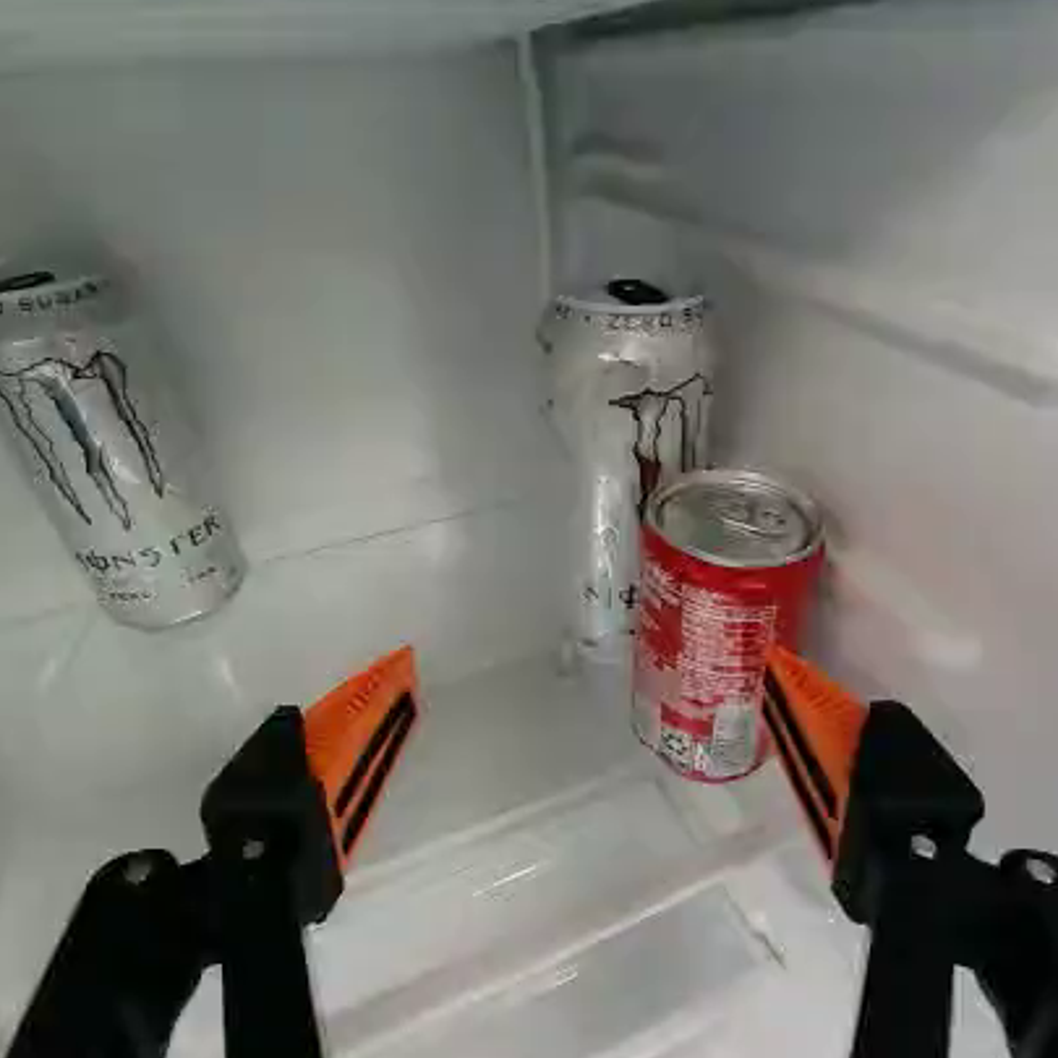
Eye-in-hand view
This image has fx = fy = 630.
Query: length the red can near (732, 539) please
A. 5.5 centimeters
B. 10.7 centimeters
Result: B
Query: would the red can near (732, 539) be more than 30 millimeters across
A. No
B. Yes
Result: B
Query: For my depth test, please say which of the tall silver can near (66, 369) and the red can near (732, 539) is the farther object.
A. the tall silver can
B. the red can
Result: A
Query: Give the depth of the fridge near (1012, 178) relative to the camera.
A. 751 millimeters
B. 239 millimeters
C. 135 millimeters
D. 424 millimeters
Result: C
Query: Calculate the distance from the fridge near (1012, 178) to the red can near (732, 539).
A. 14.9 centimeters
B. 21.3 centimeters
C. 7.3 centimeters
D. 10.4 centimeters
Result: D
